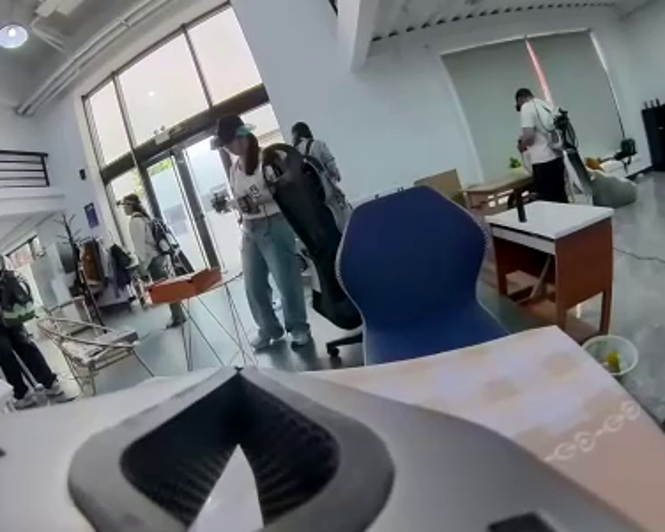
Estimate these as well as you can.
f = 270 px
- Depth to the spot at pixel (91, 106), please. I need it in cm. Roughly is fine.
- 302 centimeters
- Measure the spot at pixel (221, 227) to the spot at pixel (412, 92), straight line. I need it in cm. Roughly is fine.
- 329 centimeters
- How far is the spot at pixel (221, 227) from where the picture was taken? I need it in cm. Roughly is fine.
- 385 centimeters
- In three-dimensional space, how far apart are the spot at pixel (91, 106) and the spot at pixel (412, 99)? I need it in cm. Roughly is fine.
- 544 centimeters
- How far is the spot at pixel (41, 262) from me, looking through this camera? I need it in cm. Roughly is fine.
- 298 centimeters
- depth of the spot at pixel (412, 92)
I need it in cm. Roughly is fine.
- 306 centimeters
